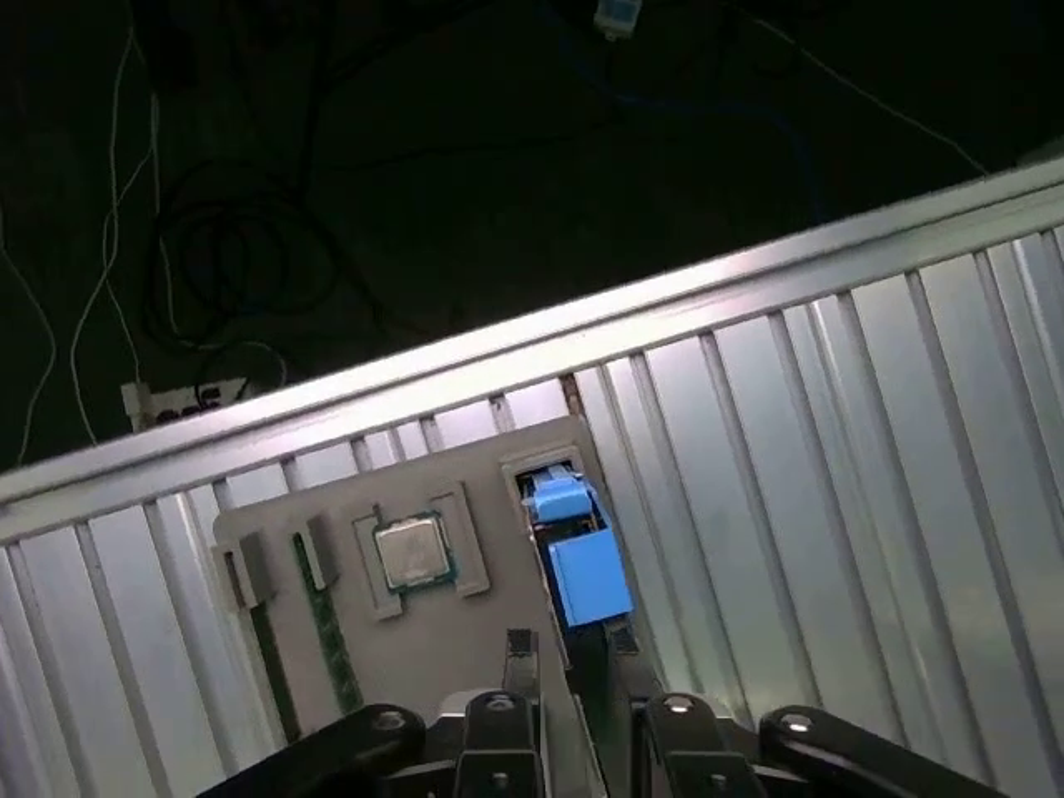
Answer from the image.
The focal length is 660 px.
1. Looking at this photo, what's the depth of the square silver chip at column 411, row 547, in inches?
About 13.3 inches.
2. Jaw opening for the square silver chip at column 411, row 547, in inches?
About 1.3 inches.
